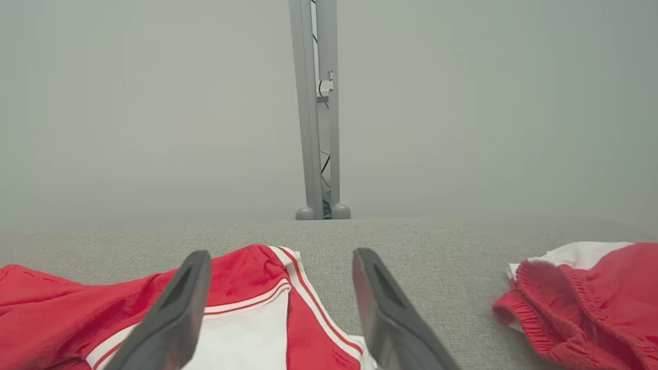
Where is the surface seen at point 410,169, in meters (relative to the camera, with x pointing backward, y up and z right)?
(-0.733, 0.027, 0.156)

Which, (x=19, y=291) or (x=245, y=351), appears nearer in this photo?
(x=245, y=351)

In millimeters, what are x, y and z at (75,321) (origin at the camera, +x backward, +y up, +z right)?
(-213, -94, -176)

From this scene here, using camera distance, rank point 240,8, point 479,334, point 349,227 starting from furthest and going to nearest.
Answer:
point 240,8
point 349,227
point 479,334

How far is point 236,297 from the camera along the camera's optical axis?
10.28 inches

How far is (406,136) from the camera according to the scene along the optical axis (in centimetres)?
70.5

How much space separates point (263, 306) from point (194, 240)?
19.8cm

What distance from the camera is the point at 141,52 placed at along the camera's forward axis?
2.079 feet

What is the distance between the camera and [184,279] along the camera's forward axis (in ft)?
0.282

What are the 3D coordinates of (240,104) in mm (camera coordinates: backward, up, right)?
(-677, 152, -170)

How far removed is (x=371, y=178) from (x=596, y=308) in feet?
1.707

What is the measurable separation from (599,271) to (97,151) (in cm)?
81.9

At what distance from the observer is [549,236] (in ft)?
1.338

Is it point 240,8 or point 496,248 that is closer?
point 496,248

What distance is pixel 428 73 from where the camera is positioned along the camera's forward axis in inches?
26.01

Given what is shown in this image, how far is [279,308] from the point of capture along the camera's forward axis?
245mm

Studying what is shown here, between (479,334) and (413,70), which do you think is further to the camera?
(413,70)

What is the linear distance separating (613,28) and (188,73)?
700mm

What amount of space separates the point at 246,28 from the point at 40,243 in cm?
47.1

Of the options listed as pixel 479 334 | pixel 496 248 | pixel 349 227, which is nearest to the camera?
pixel 479 334

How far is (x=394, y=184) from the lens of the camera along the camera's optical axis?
0.748m

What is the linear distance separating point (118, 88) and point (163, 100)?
0.090 metres

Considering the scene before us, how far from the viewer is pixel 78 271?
1.131ft
